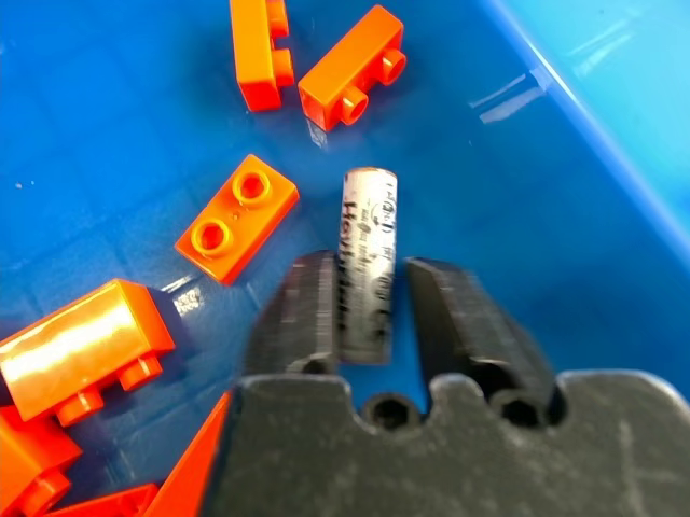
which way should the orange block located at [235, 223] move sideways to be horizontally centered in the image? one word please.

right

If the orange block located at [235, 223] were picked up and set down at the silvery-grey battery, which way would it have moved across the image: left or right?

right

Would you say the silvery-grey battery is narrower than 2.5 centimetres? (Y/N)

Y

